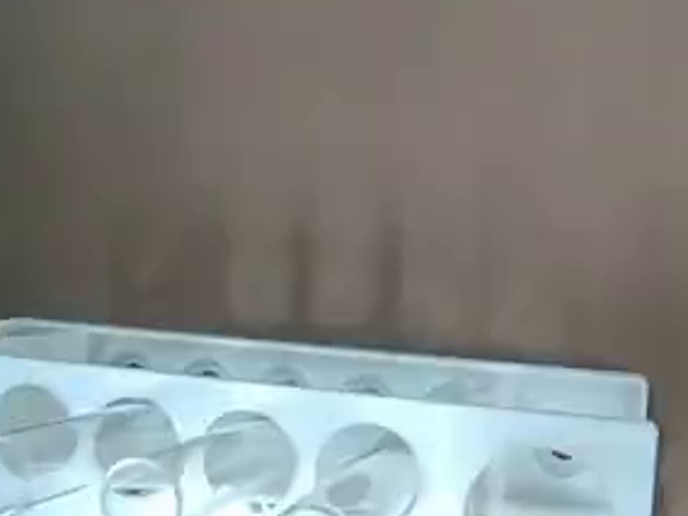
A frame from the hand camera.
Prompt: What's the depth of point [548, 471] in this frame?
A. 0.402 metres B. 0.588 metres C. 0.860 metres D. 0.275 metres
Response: D

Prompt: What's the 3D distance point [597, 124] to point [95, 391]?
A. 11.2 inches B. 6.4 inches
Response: B

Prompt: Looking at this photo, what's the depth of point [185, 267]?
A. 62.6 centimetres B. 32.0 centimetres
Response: B

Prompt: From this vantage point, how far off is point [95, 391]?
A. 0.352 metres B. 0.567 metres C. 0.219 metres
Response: C

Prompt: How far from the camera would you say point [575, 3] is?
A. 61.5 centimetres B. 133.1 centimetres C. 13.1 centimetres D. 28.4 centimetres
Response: D

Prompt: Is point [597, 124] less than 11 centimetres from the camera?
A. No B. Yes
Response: A

